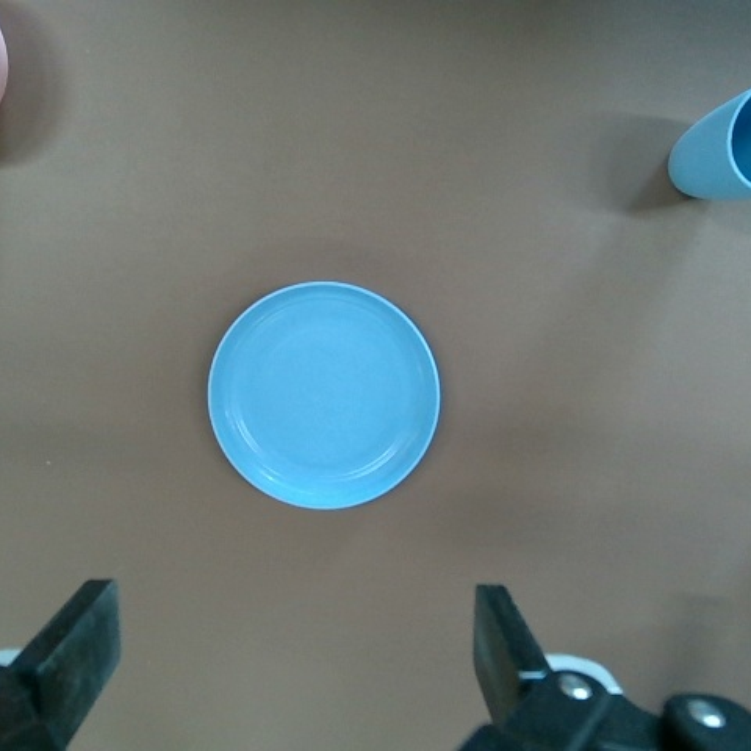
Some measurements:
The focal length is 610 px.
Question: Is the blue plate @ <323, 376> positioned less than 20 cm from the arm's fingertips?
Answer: no

